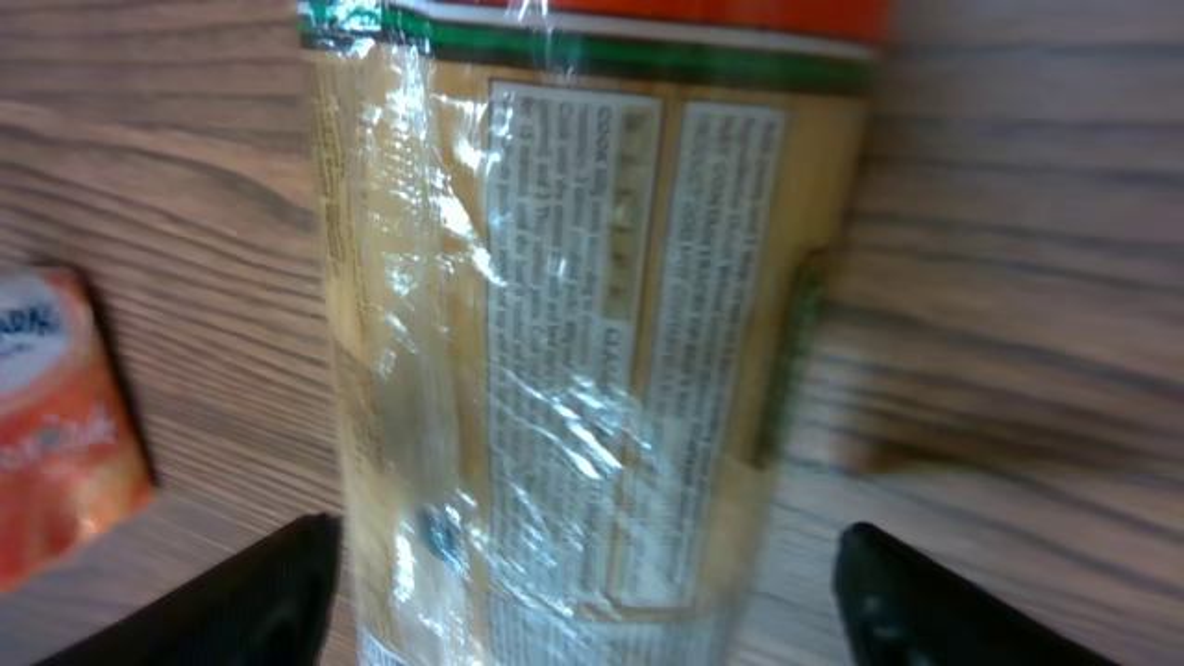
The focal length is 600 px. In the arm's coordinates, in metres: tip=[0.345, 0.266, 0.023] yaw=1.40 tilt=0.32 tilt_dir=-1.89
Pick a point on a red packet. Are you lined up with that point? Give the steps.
Red packet: pixel (76, 483)
Where the gripper would land: (585, 550)
Gap right in the image ≈ -0.150 m
Gap up in the image ≈ -0.032 m (as if seen from straight overhead; perspective puts the point's pixel above the landing spot)
Image right, in the arm's axes = (cos(yaw), sin(yaw)) = (cos(1.40), sin(1.40)) = (0.170, 0.985)
Image up, in the arm's axes = (-sin(yaw), cos(yaw)) = (-0.985, 0.170)
Move = gap right * image right + gap up * image up = -0.150 * (0.170, 0.985) + (-0.032) * (-0.985, 0.170) = (0.006, -0.153) m
Goal = tip + move = (0.345, 0.266) + (0.006, -0.153) = (0.351, 0.113) m
Length of the move = sqrt(0.006^2 + (-0.153)^2) = 0.153 m
Lined up (within 0.02 m)? 0.153 >= 0.02, so no
